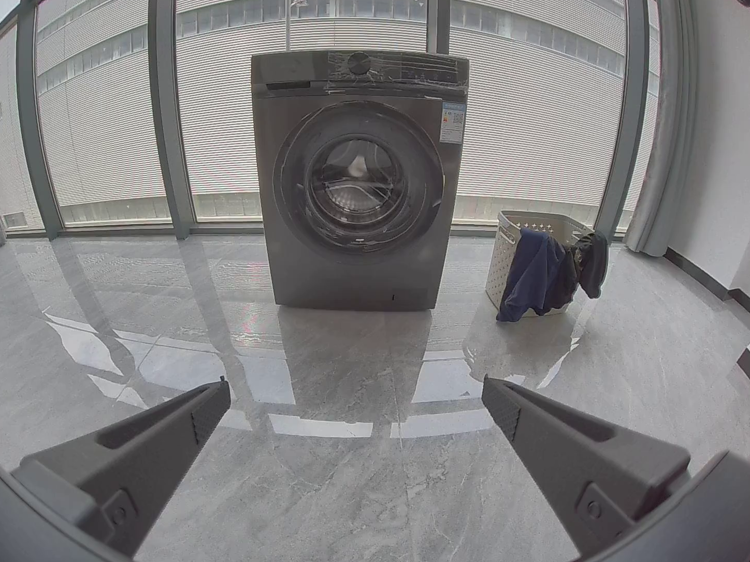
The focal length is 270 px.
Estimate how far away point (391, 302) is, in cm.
94.2
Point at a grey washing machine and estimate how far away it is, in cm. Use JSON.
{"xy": [359, 134], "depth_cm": 69.4}
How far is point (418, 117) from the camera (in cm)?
66.1
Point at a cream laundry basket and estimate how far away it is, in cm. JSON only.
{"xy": [566, 231], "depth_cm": 95.1}
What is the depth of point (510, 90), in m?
1.267
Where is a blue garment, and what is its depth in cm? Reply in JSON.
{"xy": [538, 258], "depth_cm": 73.4}
